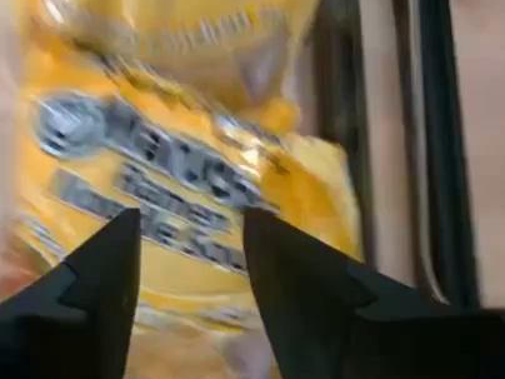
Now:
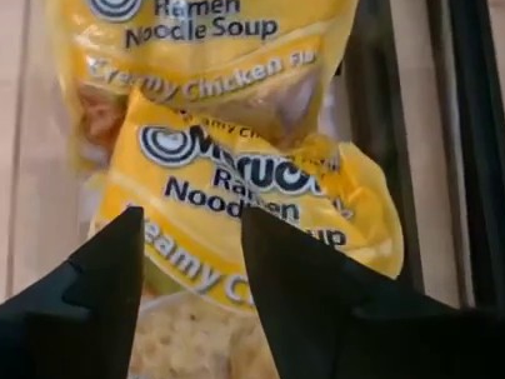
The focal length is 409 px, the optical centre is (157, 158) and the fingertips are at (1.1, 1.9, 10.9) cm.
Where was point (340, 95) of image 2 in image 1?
[306, 67]
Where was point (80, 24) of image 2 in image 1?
out of view
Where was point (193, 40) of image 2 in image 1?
out of view
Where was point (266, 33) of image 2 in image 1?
out of view
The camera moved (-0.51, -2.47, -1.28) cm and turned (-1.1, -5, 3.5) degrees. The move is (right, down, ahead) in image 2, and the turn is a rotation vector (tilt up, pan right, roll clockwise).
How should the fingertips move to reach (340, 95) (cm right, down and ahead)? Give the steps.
Same point in image 1: (306, 67)
Lens distortion: small
Corrected for the turn = (306, 67) rotated by (1.1, 5, -3.5) degrees = (342, 45)
Parallax in y = 45 - 95 = -50 px
Pixels from centre = 45 - 158 = -113 px
Depth = (focal length * move down - pixels from centre * move ahead) / parallax = (409 * (-2.47) - (-113) * (-1.28)) / (-50) = (-1010.23 - 144.64) / (-50) = -1154.87 / (-50) = 23.1 cm
Right of the camera = (x - centre x) * depth / focal length = (340 - 157) * 23.1 / 409 = 10.3 cm
Down from the camera = (y - centre y) * depth / focal length = (95 - 158) * 23.1 / 409 = -3.6 cm
Offset = (right, down, depth) - fingertips = (10.3, -3.6, 23.1) - (1.1, 1.9, 10.9) = (9.2, -5.5, 12.2) cm
If I closed now, would that point be between the fingertips? no
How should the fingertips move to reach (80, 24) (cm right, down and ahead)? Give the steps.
Same point in image 1: out of view, so can't triangulate
Depth by eye: about 16.5 cm
Right of the camera = (x - centre x) * depth / focal length = (80 - 157) * 16.5 / 409 = -3.1 cm
Down from the camera = (y - centre y) * depth / focal length = (24 - 158) * 16.5 / 409 = -5.4 cm
Offset = (right, down, depth) - fingertips = (-3.1, -5.4, 16.5) - (1.1, 1.9, 10.9) = (-4.2, -7.3, 5.6) cm
If I closed now, would that point be between the fingertips? no
